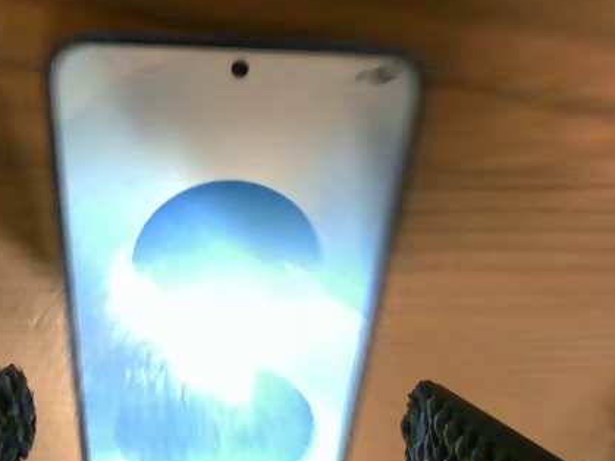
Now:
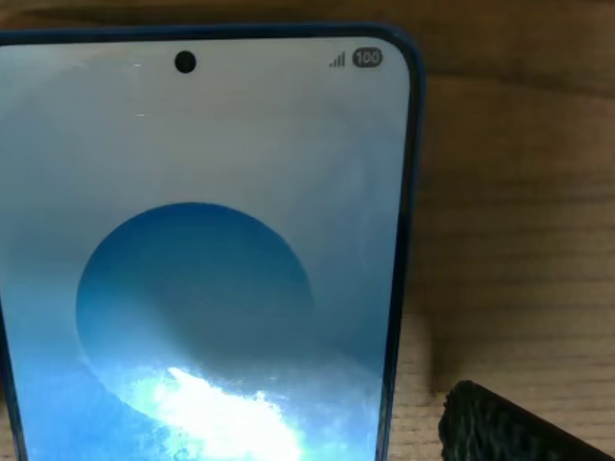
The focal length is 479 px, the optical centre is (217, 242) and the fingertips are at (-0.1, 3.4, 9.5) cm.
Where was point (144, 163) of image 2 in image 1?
[195, 148]
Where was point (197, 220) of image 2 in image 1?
[233, 195]
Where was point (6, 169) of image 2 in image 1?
[81, 146]
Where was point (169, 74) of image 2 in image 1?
[226, 78]
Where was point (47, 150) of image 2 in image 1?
[117, 132]
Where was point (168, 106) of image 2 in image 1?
[222, 104]
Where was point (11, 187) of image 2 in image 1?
[84, 161]
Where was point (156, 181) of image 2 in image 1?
[207, 161]
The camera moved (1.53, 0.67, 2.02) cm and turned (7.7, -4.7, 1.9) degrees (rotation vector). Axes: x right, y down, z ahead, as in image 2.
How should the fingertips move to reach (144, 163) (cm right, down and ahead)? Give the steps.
Match in image 1: (195, 148)
Lens distortion: small
With the camera's turn undone = (195, 148) rotated by (-7.7, 4.7, -1.9) degrees = (232, 214)
Shift in x = 232 − 144 = 88 px
Pixels from centre = 232 − 217 = 15 px
Depth = (focal length × move right − pixels from centre × move ahead) ÷ shift = (479 × 1.53 − 15 × 2.02) ÷ 88 = (732.87 − 30.3) ÷ 88 = 702.57 ÷ 88 = 8.0 cm
Right of the camera = (x − centre x) × depth ÷ focal length = (144 − 217) × 8.0 ÷ 479 = -1.2 cm
Down from the camera = (y − centre y) × depth ÷ focal length = (163 − 242) × 8.0 ÷ 479 = -1.3 cm
Offset = (right, down, depth) − fingertips = (-1.2, -1.3, 8.0) − (-0.1, 3.4, 9.5) = (-1.1, -4.7, -1.5) cm
Between the fingers? no
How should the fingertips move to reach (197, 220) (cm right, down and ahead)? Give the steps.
Match in image 1: (233, 195)
Lens distortion: small
With the camera's turn undone = (233, 195) rotated by (-7.7, 4.7, -1.9) degrees = (272, 258)
Shift in x = 272 − 197 = 75 px
Pixels from centre = 272 − 217 = 55 px
Depth = (focal length × move right − pixels from centre × move ahead) ÷ shift = (479 × 1.53 − 55 × 2.02) ÷ 75 = (732.87 − 111.1) ÷ 75 = 621.77 ÷ 75 = 8.3 cm
Right of the camera = (x − centre x) × depth ÷ focal length = (197 − 217) × 8.3 ÷ 479 = -0.3 cm
Down from the camera = (y − centre y) × depth ÷ focal length = (220 − 242) × 8.3 ÷ 479 = -0.4 cm
Offset = (right, down, depth) − fingertips = (-0.3, -0.4, 8.3) − (-0.1, 3.4, 9.5) = (-0.2, -3.8, -1.2) cm
Between the fingers? no
